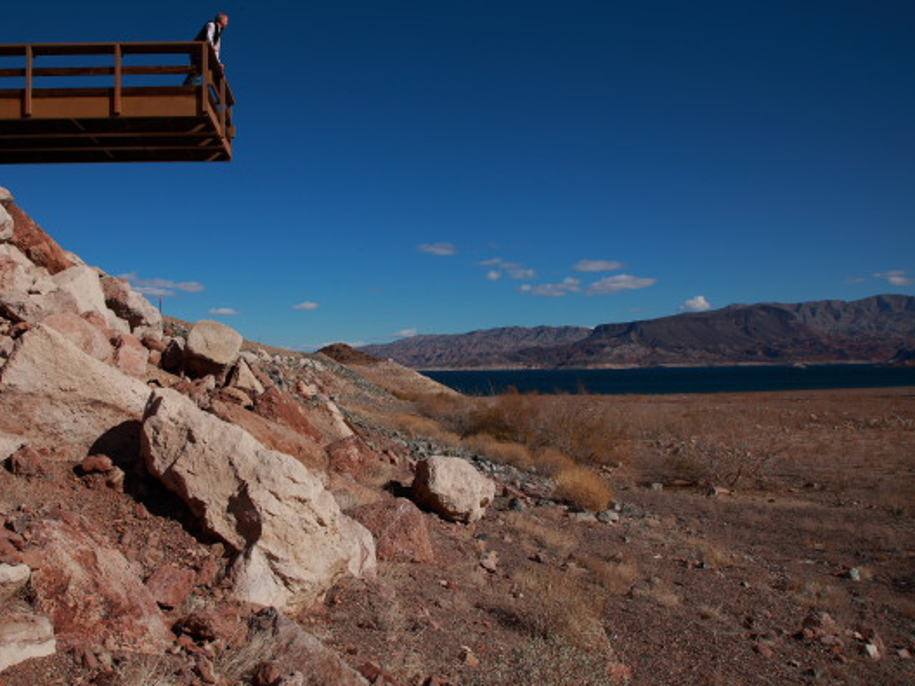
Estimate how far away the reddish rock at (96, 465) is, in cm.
546.9
